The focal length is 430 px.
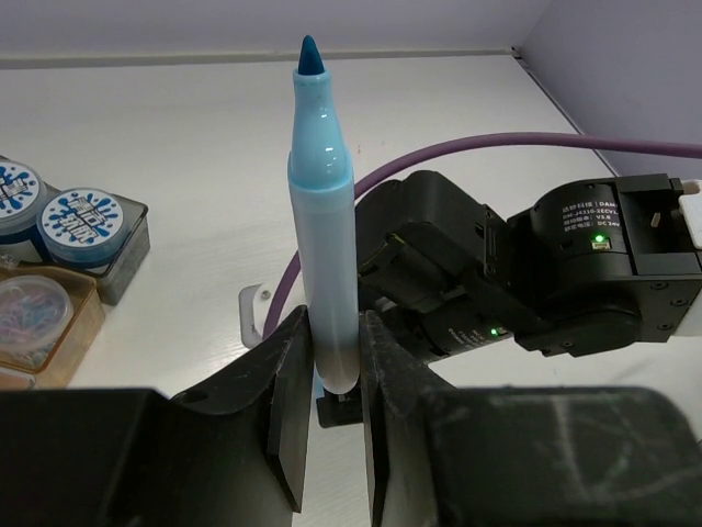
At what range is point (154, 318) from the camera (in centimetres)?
39.5

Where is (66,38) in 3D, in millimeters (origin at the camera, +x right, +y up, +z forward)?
(-360, 289, 532)

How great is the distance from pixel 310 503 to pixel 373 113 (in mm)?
616

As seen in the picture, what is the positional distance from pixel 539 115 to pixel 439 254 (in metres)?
0.684

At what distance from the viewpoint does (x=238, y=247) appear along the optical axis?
18.02 inches

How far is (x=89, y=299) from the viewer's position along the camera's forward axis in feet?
1.078

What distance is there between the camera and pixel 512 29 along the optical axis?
85.1 centimetres

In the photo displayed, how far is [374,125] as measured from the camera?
619mm

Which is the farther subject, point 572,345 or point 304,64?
point 572,345

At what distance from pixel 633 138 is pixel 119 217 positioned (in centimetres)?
84.2

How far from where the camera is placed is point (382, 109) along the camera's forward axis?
2.120 ft

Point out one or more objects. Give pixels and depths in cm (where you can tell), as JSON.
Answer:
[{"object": "light blue pen", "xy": [324, 219], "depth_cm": 9.3}, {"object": "tan tray", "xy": [66, 349], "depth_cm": 32.0}, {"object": "dark grey box", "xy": [124, 250], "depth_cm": 36.0}, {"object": "purple cable", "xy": [494, 142]}]

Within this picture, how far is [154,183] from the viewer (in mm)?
467

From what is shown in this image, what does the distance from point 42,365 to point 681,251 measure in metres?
0.384

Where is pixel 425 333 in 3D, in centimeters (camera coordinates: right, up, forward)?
(4.4, -3.9, 26.6)

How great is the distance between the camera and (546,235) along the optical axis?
8.54 inches

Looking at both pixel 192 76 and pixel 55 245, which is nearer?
pixel 55 245

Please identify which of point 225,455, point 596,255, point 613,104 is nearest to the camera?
point 225,455
